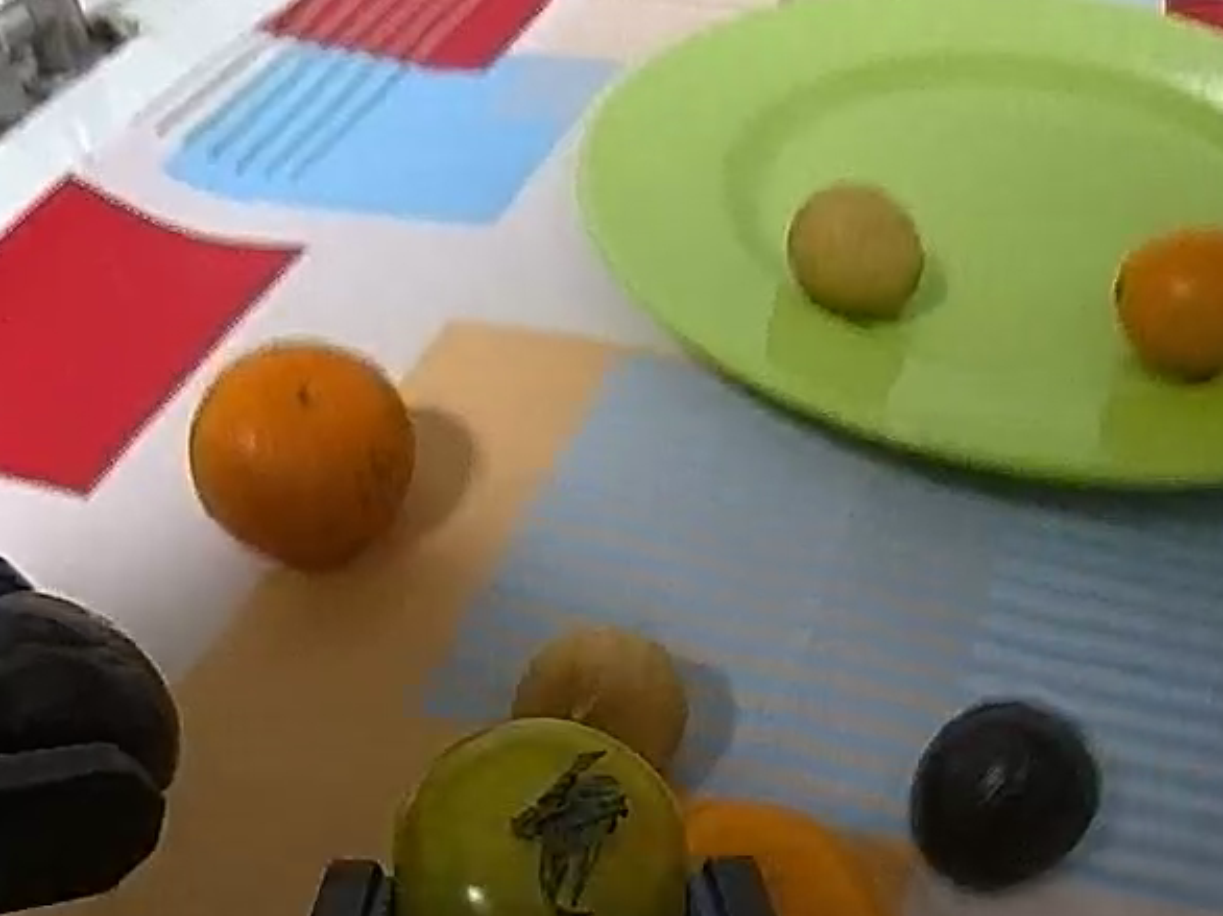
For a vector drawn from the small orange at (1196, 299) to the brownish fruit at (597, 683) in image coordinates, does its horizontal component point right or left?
Left
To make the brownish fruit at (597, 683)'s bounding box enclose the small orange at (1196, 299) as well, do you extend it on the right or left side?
Right
